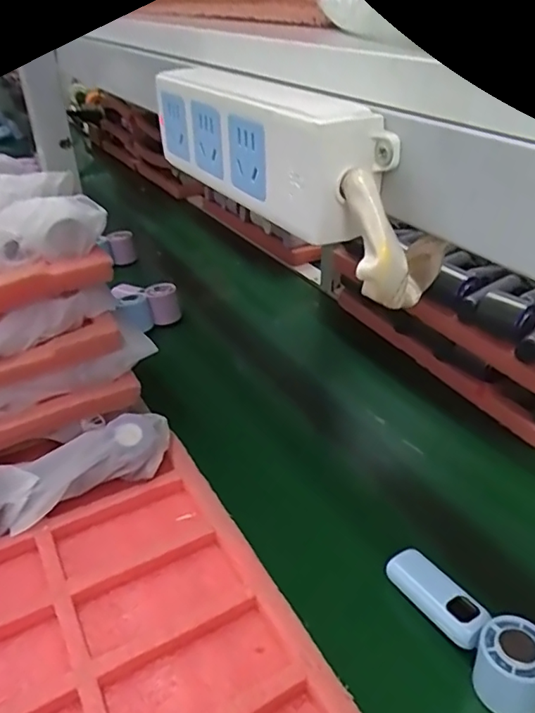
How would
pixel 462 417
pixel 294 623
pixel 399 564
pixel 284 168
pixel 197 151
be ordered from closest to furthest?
1. pixel 284 168
2. pixel 197 151
3. pixel 294 623
4. pixel 399 564
5. pixel 462 417

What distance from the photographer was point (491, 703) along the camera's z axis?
0.45m

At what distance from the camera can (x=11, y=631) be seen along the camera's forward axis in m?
0.48

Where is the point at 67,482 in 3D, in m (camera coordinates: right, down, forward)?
(-0.206, 0.130, 0.576)

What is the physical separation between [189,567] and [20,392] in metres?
0.26

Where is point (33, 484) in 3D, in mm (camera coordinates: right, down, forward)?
(-238, 131, 571)

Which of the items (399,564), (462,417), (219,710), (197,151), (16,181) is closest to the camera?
(197,151)

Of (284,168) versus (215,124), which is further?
(215,124)

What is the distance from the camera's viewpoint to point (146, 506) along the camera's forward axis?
60.2 cm

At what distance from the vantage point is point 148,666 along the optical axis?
45.9cm

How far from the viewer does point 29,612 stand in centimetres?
48.6

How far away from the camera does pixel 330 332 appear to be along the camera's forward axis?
1.09 meters

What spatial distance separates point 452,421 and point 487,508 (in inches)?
5.30

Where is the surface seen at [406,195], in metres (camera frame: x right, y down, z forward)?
(0.055, -0.064, 0.223)

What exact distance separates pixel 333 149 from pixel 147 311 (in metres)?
0.81

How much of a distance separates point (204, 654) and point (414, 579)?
0.653 ft

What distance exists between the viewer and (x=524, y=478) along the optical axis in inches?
30.34

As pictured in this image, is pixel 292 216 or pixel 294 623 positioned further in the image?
pixel 294 623

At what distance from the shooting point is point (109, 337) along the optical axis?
64.2cm

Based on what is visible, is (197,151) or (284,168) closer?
(284,168)

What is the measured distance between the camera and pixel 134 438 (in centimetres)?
61.7

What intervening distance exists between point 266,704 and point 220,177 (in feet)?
1.24

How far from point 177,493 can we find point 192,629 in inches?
6.46
